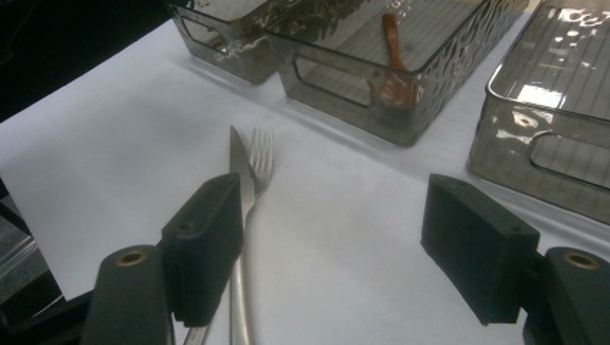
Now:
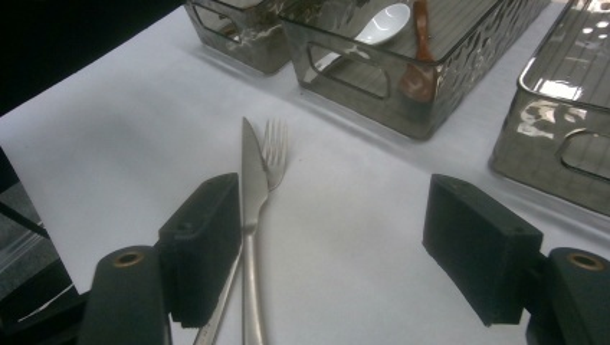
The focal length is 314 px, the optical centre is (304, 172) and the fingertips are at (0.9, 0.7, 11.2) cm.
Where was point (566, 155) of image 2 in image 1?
[537, 157]
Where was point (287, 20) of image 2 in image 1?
[273, 34]
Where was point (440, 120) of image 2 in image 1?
[423, 126]
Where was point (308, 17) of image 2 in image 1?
[293, 30]
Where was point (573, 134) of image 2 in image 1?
[538, 135]
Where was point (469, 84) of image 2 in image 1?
[450, 91]
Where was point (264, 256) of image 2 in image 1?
[251, 260]
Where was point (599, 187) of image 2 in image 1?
[568, 186]
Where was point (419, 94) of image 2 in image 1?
[400, 102]
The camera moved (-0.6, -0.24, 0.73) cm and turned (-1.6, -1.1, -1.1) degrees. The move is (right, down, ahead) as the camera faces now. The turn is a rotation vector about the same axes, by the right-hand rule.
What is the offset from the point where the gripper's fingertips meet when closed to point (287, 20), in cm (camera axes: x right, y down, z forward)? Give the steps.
Match in image 1: (273, 34)
Lens distortion: small
Without the rotation = (273, 34) rotated by (1.6, 1.1, 1.1) degrees = (281, 23)
Shift in x = 281 - 287 = -6 px, too small to triangulate
Depth ≈ 26.3 cm
Right of the camera = (x - centre x) · depth / focal length = (287 - 304) · 26.3 / 314 = -1.4 cm
Down from the camera = (y - centre y) · depth / focal length = (20 - 172) · 26.3 / 314 = -12.7 cm
Offset = (right, down, depth) - fingertips = (-1.4, -12.7, 26.3) - (0.9, 0.7, 11.2) = (-2.3, -13.4, 15.1) cm
If I closed now, would that point be between the fingertips? no
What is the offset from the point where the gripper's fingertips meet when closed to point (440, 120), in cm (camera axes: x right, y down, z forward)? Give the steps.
Match in image 1: (423, 126)
Lens distortion: small
Without the rotation = (423, 126) rotated by (1.6, 1.1, 1.1) degrees = (431, 119)
Shift in x = 431 - 440 = -9 px, too small to triangulate
Depth ≈ 24.9 cm
Right of the camera = (x - centre x) · depth / focal length = (440 - 304) · 24.9 / 314 = 10.8 cm
Down from the camera = (y - centre y) · depth / focal length = (120 - 172) · 24.9 / 314 = -4.1 cm
Offset = (right, down, depth) - fingertips = (10.8, -4.1, 24.9) - (0.9, 0.7, 11.2) = (9.9, -4.8, 13.7) cm
If I closed now, would that point be between the fingertips? no
